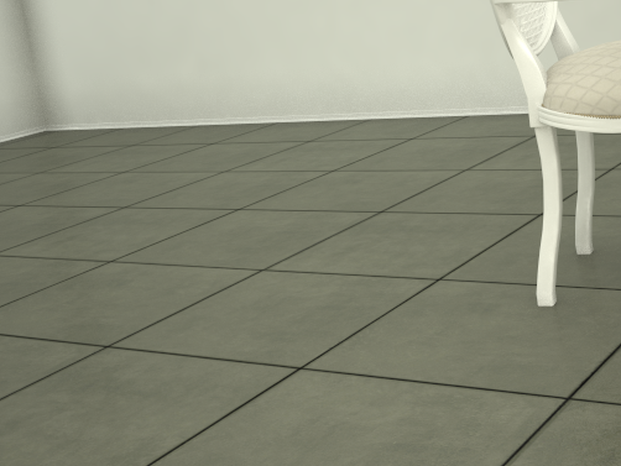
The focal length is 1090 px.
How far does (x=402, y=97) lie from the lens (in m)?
5.54

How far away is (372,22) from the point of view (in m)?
5.52

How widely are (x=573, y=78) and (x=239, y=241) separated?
59.2 inches

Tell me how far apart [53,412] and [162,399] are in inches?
9.0

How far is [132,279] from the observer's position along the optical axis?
129 inches

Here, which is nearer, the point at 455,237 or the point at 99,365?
the point at 99,365

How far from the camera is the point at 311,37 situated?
5.78 meters

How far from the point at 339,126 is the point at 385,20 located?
0.59 m

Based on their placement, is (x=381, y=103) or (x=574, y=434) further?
(x=381, y=103)

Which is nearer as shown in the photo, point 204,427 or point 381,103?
point 204,427

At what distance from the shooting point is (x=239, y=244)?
11.4 feet

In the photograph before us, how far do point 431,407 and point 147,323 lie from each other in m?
1.02

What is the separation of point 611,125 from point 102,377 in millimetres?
1240

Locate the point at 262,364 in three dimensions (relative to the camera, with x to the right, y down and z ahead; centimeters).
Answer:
(-10, 28, 242)

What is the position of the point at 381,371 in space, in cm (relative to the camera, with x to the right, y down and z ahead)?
(15, 28, 225)

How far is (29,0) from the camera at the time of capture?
23.0 ft

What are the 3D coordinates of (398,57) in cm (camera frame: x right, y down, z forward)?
(45, -89, 548)

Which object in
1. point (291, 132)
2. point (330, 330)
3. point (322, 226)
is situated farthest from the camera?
point (291, 132)

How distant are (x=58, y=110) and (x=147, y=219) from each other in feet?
10.8

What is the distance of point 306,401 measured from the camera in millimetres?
2175

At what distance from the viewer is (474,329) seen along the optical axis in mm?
2400

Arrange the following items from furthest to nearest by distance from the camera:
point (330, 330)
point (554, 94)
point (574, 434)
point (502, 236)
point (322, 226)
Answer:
point (322, 226) → point (502, 236) → point (330, 330) → point (554, 94) → point (574, 434)

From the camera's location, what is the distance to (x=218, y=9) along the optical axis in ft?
20.0
